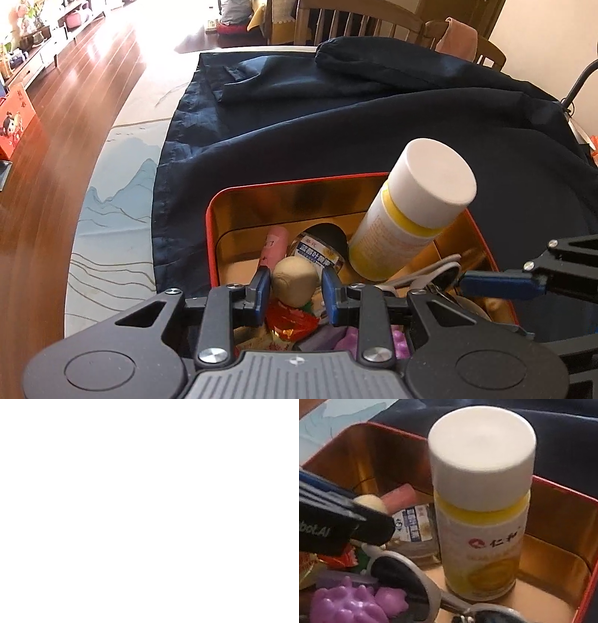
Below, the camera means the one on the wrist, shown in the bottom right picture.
**Question:** the white cap @ x=482, y=504, width
**Answer:** Close to 0.044 m.

**Question:** Quick one: depth of the white cap @ x=482, y=504?
**Answer:** About 0.167 m.

